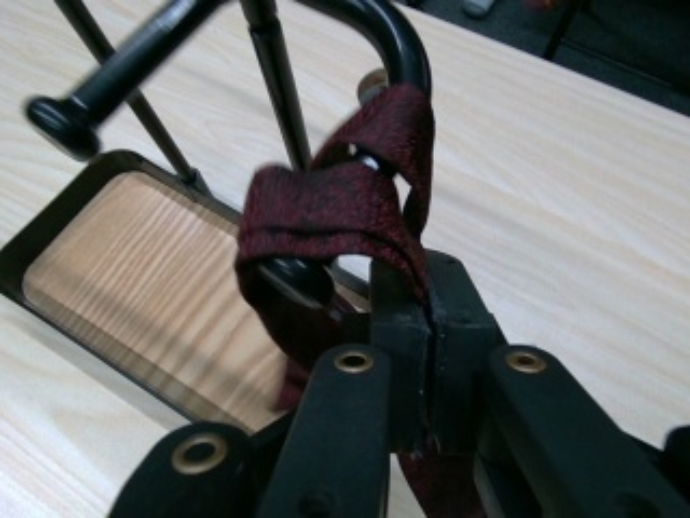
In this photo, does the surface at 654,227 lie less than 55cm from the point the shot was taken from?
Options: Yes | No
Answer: Yes
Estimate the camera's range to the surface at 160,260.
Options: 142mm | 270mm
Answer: 270mm
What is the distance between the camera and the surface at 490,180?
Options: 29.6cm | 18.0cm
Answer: 29.6cm
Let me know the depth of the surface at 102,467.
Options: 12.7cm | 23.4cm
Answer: 23.4cm
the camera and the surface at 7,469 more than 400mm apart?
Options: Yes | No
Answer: No
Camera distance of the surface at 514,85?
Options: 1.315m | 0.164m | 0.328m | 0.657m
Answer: 0.328m
